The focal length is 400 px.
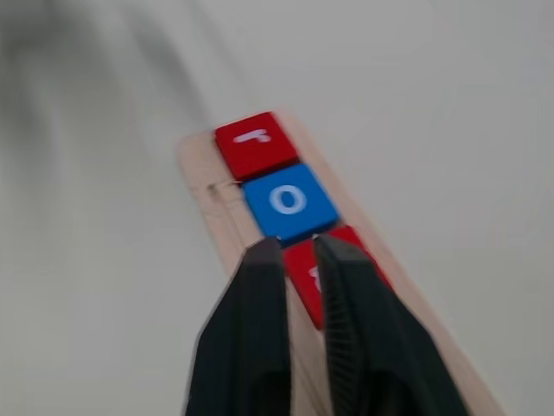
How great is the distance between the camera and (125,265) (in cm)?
16.2

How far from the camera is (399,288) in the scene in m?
0.165

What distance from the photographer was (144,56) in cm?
22.4

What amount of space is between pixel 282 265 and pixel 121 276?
0.338ft

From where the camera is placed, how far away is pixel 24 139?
0.190 meters

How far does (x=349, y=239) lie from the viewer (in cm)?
16.5

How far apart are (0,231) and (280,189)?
0.122m

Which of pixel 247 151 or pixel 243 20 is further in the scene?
pixel 243 20

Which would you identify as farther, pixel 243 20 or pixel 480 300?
pixel 243 20

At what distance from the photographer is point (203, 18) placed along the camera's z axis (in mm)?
245

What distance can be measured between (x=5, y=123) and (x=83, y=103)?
0.128 feet

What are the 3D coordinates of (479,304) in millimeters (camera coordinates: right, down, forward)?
(82, 39, 165)

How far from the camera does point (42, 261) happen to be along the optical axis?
160 mm

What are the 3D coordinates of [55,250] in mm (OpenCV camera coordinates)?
(-93, 18, 163)

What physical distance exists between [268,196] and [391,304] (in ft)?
0.341

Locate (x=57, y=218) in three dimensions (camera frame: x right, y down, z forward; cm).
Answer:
(-9.6, 0.4, 17.1)

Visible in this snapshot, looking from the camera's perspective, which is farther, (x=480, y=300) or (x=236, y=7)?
(x=236, y=7)

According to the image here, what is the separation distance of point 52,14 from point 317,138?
0.182 m

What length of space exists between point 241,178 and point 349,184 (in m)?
0.051

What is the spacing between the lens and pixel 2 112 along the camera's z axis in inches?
7.77

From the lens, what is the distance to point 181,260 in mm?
165
